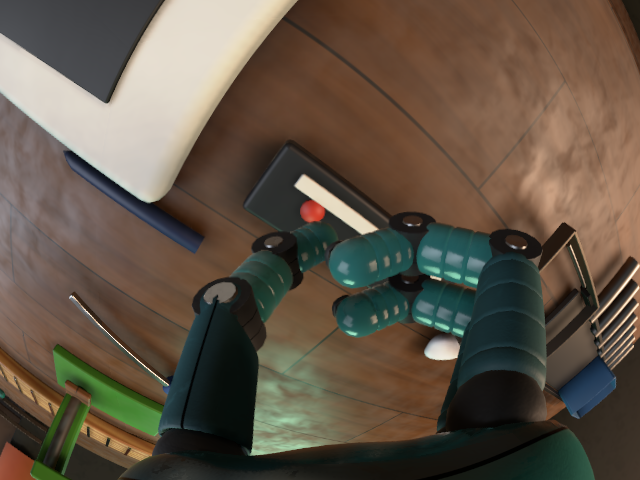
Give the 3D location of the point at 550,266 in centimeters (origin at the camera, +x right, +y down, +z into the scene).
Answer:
(26.6, 3.1, 25.2)

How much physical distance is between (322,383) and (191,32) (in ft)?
1.181

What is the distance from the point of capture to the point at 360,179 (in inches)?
7.79

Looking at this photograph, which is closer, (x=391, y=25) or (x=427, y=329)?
(x=391, y=25)

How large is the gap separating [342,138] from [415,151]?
0.176 feet

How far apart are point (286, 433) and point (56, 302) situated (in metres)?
0.400

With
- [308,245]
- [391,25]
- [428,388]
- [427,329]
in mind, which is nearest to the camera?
[308,245]

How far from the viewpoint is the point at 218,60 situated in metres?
0.124

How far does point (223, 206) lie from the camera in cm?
20.2

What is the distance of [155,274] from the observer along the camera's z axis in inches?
9.03

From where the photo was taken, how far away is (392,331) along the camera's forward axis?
0.277 meters

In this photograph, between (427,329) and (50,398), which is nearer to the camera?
(427,329)

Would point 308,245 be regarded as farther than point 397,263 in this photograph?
Yes

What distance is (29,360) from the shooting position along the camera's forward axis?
12.77 inches

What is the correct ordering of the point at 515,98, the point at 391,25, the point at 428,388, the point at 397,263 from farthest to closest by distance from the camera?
the point at 428,388, the point at 515,98, the point at 391,25, the point at 397,263

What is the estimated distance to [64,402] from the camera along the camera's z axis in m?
0.275

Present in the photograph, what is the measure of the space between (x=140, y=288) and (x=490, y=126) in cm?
33.8

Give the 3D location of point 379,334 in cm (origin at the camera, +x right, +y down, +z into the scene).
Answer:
(6.1, 9.7, 27.8)

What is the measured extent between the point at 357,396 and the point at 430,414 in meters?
0.173

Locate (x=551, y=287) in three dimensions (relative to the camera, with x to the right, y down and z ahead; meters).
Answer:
(0.288, 0.059, 0.270)

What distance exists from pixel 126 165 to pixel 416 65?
20.0 centimetres

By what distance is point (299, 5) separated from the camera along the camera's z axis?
0.449ft

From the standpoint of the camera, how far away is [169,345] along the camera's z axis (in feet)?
0.911
